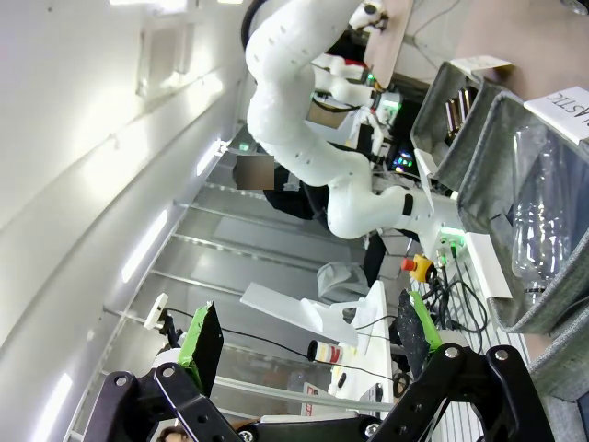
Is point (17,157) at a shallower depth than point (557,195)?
no

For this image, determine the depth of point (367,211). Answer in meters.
~0.76 m

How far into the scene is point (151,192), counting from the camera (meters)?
~3.06 m

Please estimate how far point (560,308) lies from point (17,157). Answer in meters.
~2.14 m

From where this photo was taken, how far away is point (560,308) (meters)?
~0.27 m

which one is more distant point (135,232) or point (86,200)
point (135,232)

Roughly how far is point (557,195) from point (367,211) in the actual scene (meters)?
~0.45 m

